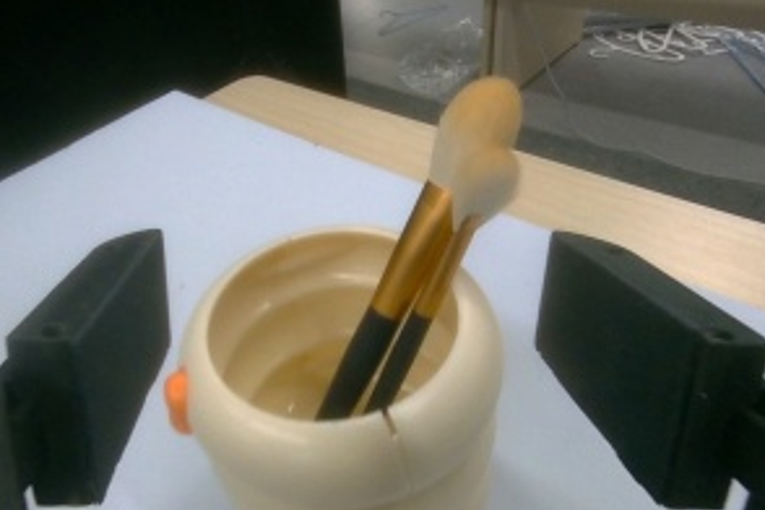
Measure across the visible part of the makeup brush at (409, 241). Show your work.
Actual span ≈ 9.9 cm
Endpoints: (346, 349), (506, 81)
Span in pixels = √((506 − 346)² + (349 − 81)²) = 312 px
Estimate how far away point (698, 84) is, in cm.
175.7
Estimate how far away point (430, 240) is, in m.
0.175
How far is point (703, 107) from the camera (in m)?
1.658
